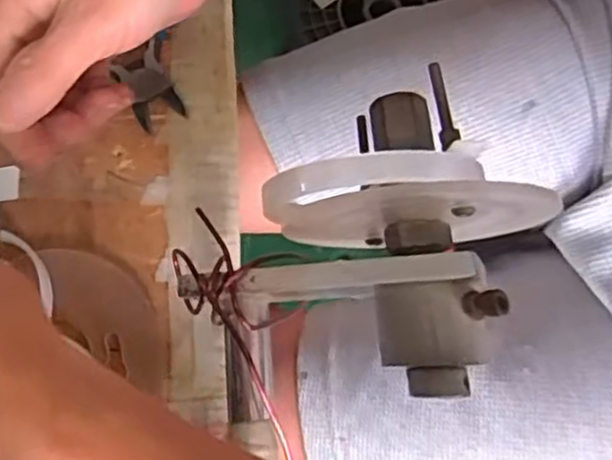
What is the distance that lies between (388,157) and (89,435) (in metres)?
0.140

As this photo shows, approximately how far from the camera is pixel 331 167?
0.266m

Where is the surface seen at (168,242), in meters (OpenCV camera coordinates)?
(-0.073, 0.006, 0.364)

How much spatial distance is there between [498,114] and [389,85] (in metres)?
0.062

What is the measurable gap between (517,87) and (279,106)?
137mm

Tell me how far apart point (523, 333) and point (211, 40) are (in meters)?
0.240

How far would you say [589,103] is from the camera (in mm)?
426

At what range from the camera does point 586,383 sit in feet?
1.396

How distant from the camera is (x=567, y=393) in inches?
16.79

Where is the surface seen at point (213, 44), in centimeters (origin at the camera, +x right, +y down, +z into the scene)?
(-5.3, -10.7, 38.9)

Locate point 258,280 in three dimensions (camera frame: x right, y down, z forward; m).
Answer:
(-0.022, 0.020, 0.301)

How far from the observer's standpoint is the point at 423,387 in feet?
0.950

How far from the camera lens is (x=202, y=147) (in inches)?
14.71

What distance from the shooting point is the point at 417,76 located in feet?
1.434

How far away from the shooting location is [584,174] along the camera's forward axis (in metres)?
0.449

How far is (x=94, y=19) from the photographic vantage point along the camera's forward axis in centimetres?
25.1
